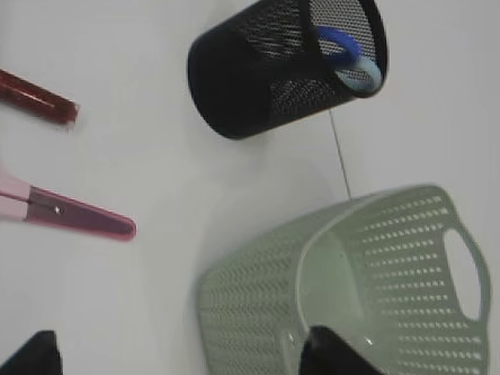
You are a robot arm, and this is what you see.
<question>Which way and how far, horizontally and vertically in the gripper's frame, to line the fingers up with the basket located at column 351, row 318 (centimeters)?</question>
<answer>Right 14.7 cm, down 18.3 cm.</answer>
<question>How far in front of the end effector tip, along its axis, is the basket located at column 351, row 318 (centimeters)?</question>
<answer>Approx. 28.1 cm.</answer>
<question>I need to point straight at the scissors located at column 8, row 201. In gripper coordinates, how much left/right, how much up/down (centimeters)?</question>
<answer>Left 8.2 cm, down 2.8 cm.</answer>
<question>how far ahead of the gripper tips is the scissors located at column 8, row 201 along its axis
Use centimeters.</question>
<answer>Approx. 15.9 cm.</answer>
